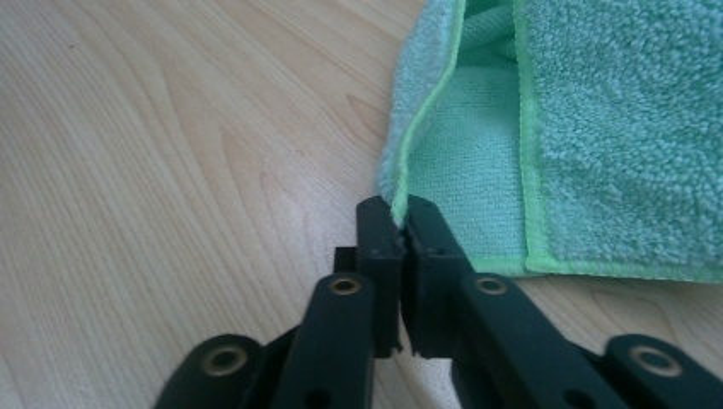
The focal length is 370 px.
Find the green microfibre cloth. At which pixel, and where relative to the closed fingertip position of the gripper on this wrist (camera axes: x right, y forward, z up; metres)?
(599, 128), offset (0.063, -0.001, 0.029)

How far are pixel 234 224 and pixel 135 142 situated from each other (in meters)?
0.068

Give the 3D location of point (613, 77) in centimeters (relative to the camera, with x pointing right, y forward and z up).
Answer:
(7.5, 11.0, 3.8)

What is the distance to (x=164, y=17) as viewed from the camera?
0.707 ft

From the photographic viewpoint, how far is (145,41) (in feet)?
0.673

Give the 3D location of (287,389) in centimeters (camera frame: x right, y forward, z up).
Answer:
(-1.0, 4.9, -2.5)

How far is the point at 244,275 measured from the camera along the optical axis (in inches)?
5.22

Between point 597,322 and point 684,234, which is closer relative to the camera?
point 684,234

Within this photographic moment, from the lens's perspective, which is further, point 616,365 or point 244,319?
point 244,319

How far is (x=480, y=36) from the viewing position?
6.66 inches

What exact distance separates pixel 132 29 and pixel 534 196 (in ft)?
0.756

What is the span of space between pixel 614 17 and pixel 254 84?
0.483ft

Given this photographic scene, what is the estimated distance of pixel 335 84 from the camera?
18.0 cm

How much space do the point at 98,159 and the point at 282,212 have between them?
0.091m

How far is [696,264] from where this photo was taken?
97 mm

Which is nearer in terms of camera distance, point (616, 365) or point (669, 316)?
point (616, 365)

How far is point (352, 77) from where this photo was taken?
0.596 feet

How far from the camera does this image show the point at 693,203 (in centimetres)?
9.6
